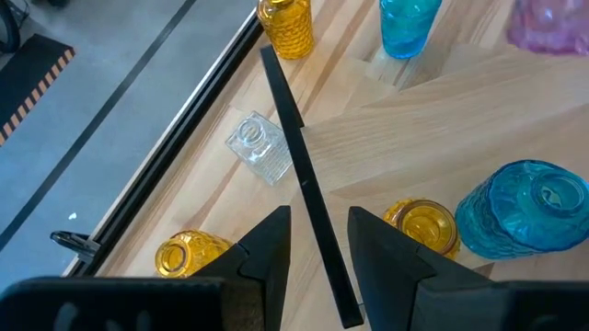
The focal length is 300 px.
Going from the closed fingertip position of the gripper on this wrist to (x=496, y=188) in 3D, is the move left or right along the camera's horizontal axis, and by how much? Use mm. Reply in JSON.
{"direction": "right", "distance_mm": 129}

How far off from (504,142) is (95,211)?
1.67 meters

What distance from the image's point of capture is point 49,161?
1626 mm

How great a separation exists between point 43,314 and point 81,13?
9.003 ft

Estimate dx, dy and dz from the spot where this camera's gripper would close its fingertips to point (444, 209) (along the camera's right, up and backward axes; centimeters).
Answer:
(8.1, -0.6, -7.3)

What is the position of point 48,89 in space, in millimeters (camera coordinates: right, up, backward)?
(-1548, 491, -1840)

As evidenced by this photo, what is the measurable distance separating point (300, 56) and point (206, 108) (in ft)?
0.52

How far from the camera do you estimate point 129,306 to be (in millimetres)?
34

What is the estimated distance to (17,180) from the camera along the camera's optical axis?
1623 mm

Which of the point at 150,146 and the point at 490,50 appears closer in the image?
the point at 490,50

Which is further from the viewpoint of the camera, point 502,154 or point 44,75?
point 44,75

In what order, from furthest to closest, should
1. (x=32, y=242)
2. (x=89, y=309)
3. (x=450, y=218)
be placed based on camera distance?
(x=32, y=242) → (x=450, y=218) → (x=89, y=309)

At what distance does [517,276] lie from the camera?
292 millimetres

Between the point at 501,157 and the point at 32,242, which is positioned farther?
the point at 32,242

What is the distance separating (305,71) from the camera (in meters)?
0.43

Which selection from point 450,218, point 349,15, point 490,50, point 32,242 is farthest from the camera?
point 32,242

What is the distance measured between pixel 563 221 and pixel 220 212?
0.33m

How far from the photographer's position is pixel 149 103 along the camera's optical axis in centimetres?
162.3

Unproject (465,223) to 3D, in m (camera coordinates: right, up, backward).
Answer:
(0.147, -0.048, -0.258)

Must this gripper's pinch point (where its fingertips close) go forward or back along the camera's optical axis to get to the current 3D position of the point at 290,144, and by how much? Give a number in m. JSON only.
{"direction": "forward", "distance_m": 0.084}

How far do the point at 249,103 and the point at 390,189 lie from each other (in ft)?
0.79

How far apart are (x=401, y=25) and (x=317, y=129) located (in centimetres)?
16.1

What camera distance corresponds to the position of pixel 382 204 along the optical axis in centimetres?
30.1

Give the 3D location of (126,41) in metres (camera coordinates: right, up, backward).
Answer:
(-1.070, 0.798, -1.860)

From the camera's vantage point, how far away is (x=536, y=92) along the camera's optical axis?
30.9 cm

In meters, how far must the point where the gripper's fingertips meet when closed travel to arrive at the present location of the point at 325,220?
0.06

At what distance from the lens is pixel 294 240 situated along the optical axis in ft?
1.15
